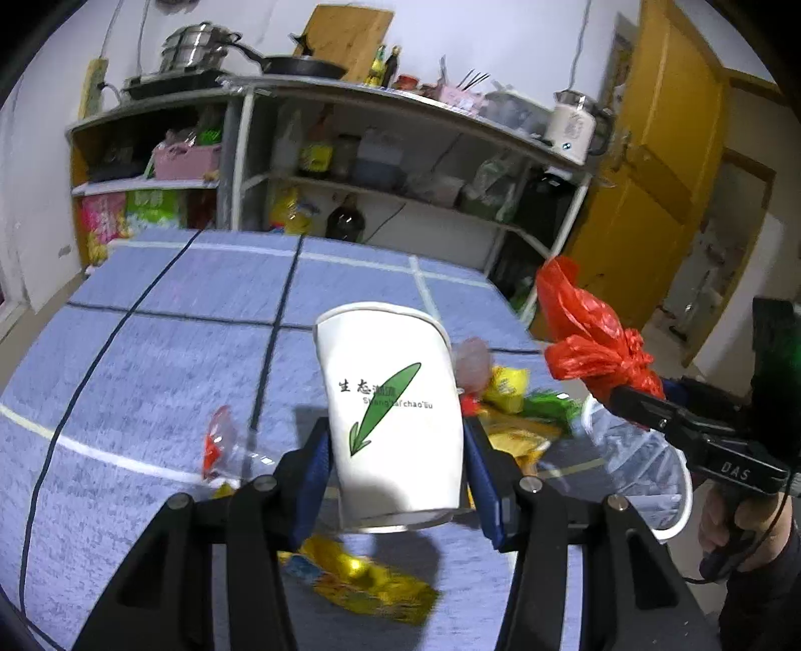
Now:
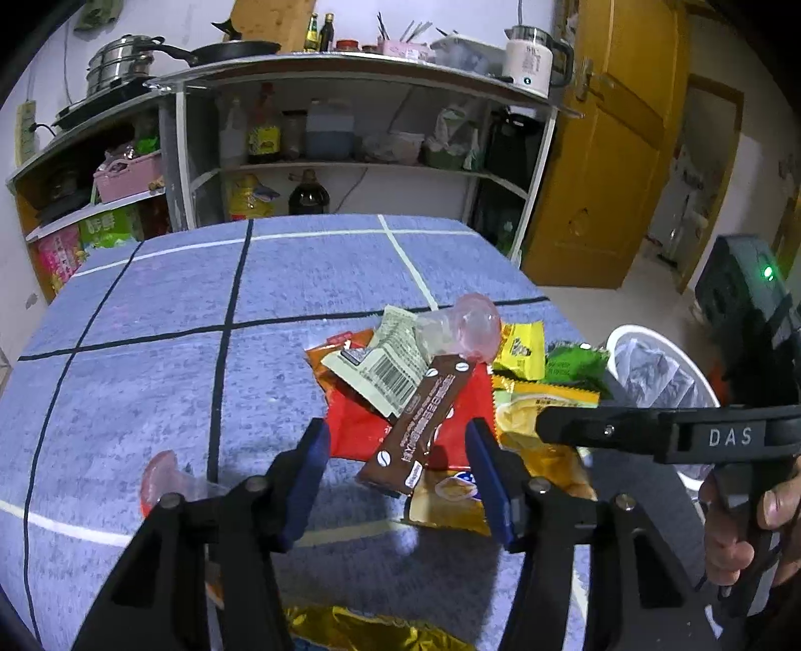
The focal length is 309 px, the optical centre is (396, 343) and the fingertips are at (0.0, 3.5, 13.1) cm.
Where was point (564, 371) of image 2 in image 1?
[539, 411]
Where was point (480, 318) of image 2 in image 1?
[476, 358]
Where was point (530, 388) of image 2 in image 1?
[507, 418]
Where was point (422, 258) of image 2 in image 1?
[442, 302]
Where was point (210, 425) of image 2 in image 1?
[254, 398]
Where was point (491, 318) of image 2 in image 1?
[484, 360]
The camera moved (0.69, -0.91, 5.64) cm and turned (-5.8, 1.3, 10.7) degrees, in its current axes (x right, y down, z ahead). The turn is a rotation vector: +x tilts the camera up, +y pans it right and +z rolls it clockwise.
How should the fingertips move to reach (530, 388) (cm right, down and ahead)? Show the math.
Same point in image 1: (507, 418)
Lens distortion: small
Without the rotation = (507, 418) rotated by (5.8, -1.3, -10.7) degrees = (506, 365)
Disparity in x = 506 - 530 = -24 px
Pixels from centre = 506 - 396 = 110 px
Depth = (focal length · move right - pixels from centre · move ahead) / disparity = (309 · 0.69 - 110 · 5.64) / (-24) = (213.21 - 620.4) / (-24) = -407.19 / (-24) = 17.0 cm
Right of the camera ≈ 8.0 cm
Down from the camera ≈ 2.7 cm
Offset = (right, down, depth) - fingertips = (8.0, 2.7, 17.0) - (0.0, 3.5, 13.1) = (8.0, -0.8, 3.9) cm
Would the fingertips close on that exact spot? no
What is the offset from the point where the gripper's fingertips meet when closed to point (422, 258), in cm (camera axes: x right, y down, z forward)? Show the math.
Same point in image 1: (442, 302)
Lens distortion: small
Without the rotation = (442, 302) rotated by (5.8, -1.3, -10.7) degrees = (424, 263)
Disparity in y = 263 - 258 = 5 px, too small to triangulate
Depth ≈ 31.3 cm
Right of the camera ≈ 2.8 cm
Down from the camera ≈ -8.8 cm
Offset = (right, down, depth) - fingertips = (2.8, -8.8, 31.3) - (0.0, 3.5, 13.1) = (2.8, -12.3, 18.2) cm
Would the fingertips close on that exact spot? no
